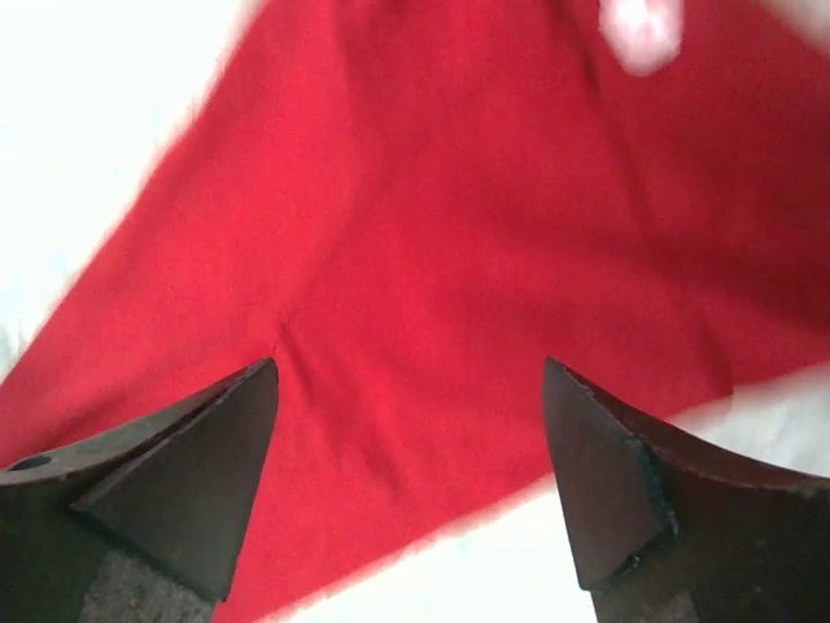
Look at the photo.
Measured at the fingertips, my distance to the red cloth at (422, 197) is 104 mm.
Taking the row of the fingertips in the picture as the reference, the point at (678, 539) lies below it.
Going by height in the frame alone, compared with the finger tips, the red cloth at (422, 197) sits higher.
